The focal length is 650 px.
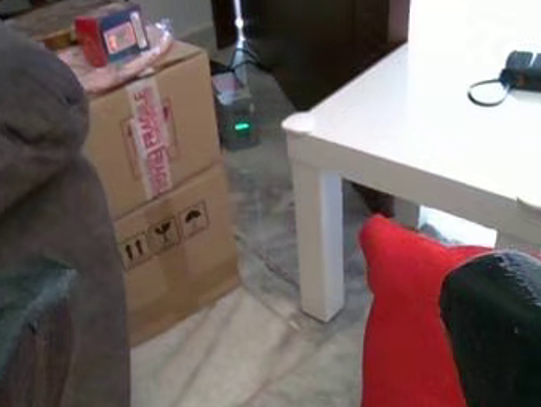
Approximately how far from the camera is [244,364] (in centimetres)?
99.9

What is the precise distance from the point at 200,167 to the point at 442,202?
0.373 m

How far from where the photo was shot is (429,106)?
0.878m

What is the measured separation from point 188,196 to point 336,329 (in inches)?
12.68

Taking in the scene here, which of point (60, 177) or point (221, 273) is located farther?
point (221, 273)

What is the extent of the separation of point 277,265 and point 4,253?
654 mm

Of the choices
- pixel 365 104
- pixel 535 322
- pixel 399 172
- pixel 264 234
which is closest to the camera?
pixel 535 322

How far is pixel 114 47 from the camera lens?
0.852 m

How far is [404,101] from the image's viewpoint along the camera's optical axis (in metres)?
0.896

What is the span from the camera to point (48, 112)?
532 millimetres

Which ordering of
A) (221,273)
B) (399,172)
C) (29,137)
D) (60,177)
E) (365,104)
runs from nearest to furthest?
1. (29,137)
2. (60,177)
3. (399,172)
4. (365,104)
5. (221,273)

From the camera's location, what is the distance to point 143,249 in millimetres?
960

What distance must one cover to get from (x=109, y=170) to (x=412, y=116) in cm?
40.8

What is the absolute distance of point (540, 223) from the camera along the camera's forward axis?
699mm

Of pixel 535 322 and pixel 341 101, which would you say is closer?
pixel 535 322

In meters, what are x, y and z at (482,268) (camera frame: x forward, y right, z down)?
(0.098, 0.031, 0.010)

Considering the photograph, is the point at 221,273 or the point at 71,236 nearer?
the point at 71,236

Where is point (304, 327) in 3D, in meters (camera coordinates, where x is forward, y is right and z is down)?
(1.052, 0.054, 0.203)

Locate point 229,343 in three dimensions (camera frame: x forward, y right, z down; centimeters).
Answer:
(103.3, -6.7, 22.7)

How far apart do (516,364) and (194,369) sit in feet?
3.145

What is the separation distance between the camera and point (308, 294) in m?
1.039

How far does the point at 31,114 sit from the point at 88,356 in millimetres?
308

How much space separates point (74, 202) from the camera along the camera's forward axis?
61.0cm
